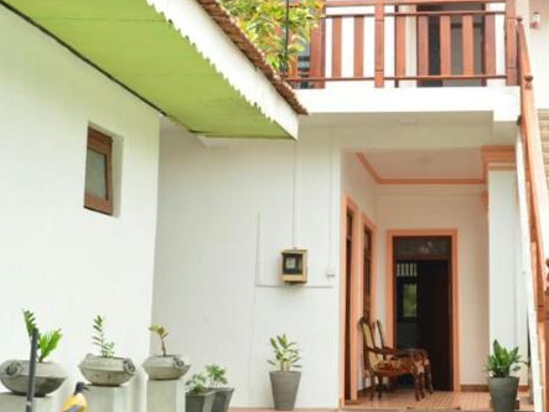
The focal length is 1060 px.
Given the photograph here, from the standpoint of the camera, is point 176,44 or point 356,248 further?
point 356,248

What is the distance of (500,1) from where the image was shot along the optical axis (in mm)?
10850

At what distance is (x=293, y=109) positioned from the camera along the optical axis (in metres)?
9.85

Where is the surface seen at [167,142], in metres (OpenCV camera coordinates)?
(-1.15, -0.70, 11.54)

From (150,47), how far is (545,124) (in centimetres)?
602

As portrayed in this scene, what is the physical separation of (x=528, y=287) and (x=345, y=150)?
11.6 feet

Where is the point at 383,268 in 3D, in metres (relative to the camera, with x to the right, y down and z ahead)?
(1.56, 0.89, 15.10)

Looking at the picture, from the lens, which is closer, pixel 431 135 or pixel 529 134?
pixel 529 134

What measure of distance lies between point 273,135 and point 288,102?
0.72 m

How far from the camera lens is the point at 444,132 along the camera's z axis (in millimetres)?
11422

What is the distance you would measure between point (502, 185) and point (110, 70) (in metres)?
5.49

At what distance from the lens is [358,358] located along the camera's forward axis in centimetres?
1291

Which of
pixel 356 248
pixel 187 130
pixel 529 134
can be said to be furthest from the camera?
pixel 356 248

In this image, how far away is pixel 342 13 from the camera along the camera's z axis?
1173 centimetres

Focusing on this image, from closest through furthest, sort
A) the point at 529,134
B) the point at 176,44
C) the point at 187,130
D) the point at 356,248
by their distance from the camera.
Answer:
the point at 176,44, the point at 529,134, the point at 187,130, the point at 356,248

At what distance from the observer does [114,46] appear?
7.01 m

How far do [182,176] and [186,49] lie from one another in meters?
4.59

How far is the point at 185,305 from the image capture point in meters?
11.3

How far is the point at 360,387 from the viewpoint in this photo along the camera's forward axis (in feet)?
43.6

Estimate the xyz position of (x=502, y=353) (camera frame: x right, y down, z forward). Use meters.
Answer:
(2.28, 1.47, 10.54)

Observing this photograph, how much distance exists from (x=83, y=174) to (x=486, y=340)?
8.18m

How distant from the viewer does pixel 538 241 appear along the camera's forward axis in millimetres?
7463

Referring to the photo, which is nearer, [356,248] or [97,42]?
[97,42]
